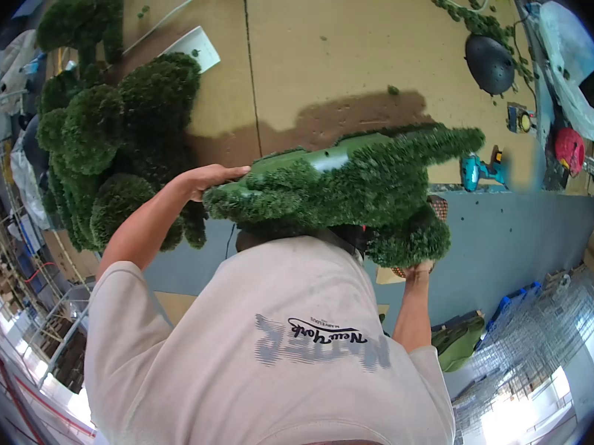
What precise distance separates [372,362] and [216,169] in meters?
0.420

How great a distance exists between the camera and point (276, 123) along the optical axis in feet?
1.827

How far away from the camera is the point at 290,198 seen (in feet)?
1.267

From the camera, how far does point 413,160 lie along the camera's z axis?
0.359 m

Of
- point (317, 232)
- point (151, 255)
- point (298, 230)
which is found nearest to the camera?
point (151, 255)

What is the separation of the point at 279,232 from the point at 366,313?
0.723 feet

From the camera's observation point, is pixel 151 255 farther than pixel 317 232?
No

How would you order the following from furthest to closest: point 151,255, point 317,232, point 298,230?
point 317,232 → point 298,230 → point 151,255

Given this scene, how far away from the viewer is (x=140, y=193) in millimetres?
400

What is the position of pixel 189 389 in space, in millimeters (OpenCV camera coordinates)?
(-91, 143, 139)

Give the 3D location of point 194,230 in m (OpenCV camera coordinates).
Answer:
(-0.322, 0.024, 0.664)

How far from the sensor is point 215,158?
59.9 centimetres

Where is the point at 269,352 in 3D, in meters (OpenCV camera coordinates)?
(-0.027, 0.131, 0.200)

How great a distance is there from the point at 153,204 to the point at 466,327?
2.734 metres

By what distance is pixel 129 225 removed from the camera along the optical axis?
11.82 inches

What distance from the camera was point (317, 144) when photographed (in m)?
0.580

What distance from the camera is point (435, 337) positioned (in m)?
1.815

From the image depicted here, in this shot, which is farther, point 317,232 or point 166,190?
point 317,232

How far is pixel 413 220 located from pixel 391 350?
288mm

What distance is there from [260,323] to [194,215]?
0.521 metres

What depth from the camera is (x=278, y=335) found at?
0.223 metres

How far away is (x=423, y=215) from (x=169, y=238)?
0.550 m
